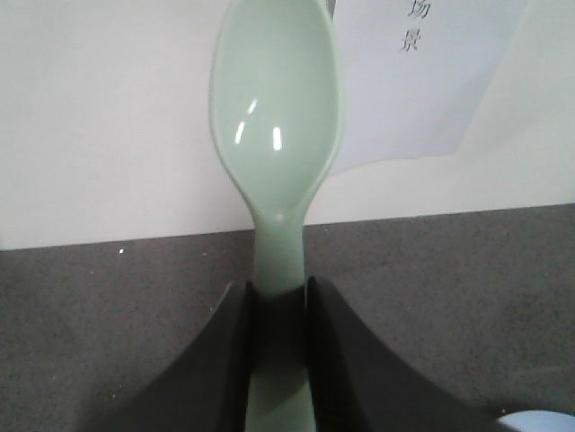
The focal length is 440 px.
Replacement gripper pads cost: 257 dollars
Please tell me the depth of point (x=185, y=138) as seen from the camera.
~19.7 in.

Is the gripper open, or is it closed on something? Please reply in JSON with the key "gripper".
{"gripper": "closed"}

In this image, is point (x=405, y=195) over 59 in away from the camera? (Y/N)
N.

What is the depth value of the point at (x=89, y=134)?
~19.0 in.

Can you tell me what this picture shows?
A pale green spoon-like object is held upright by dark gripper fingers in front of a dark speckled surface and a whitish background with a sheet bearing Chinese characters.

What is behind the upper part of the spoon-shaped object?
A pale, whitish surface is behind the upper part of the spoon-shaped object.

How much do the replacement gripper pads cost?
257 dollars

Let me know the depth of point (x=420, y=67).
~18.5 in.

